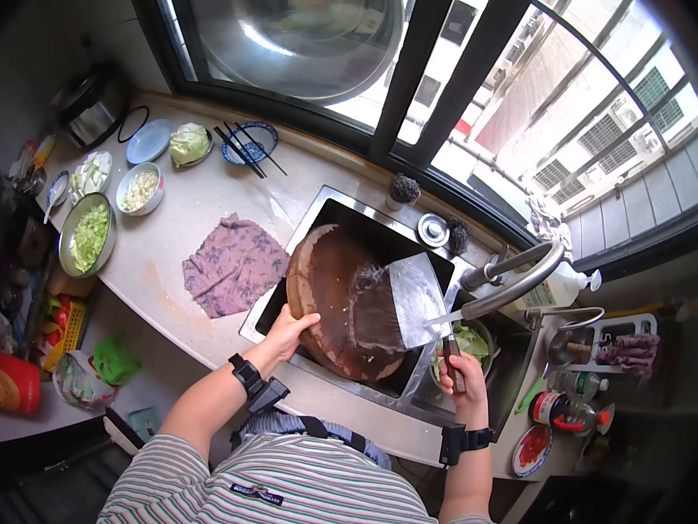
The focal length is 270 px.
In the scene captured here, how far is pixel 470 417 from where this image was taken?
14.03 inches

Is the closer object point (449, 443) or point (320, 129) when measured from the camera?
point (449, 443)

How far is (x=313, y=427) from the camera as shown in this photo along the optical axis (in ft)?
1.36

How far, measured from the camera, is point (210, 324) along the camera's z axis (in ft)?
1.72

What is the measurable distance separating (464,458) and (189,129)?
0.91 m

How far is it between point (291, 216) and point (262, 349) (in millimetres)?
335

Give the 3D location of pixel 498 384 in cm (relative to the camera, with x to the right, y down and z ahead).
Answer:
(47.9, 37.7, 68.3)

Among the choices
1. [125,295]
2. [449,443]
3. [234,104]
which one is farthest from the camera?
[234,104]

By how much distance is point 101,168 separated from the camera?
19.41 inches

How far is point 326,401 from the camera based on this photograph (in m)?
0.52

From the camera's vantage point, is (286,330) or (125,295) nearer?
(286,330)

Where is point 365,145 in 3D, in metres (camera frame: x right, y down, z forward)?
(0.042, -0.278, 0.596)

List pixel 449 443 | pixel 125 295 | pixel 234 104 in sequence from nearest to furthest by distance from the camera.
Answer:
pixel 449 443
pixel 125 295
pixel 234 104

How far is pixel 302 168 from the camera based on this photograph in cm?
64.2

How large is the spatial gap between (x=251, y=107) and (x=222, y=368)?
65.0 centimetres

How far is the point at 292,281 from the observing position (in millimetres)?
498

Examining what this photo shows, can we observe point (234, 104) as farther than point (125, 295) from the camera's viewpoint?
Yes

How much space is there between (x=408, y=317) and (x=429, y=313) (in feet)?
0.13

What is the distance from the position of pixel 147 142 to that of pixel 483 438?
1112 millimetres

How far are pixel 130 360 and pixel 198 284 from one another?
3.985 feet

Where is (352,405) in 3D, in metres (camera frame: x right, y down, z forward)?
(0.011, 0.307, 0.520)

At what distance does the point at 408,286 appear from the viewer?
514mm

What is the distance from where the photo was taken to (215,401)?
309mm
